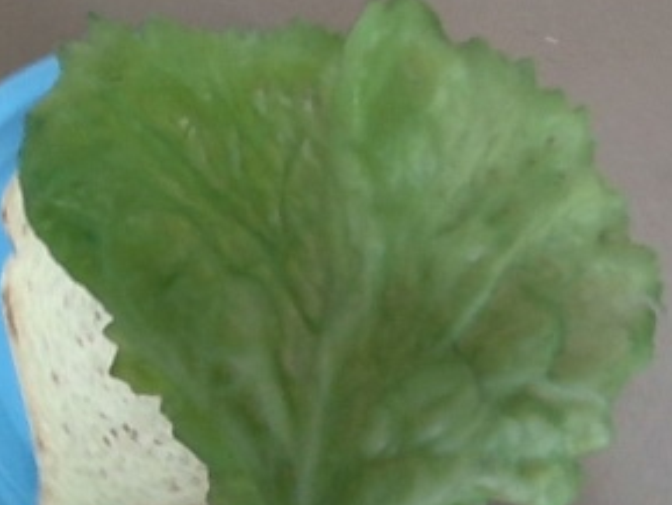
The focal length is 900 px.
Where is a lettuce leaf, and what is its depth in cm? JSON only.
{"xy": [352, 243], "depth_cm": 15.2}
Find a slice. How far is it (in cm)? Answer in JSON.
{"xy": [112, 464], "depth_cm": 29.6}
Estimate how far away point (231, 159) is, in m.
0.15
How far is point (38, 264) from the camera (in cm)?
29.2
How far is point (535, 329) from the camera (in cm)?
15.5
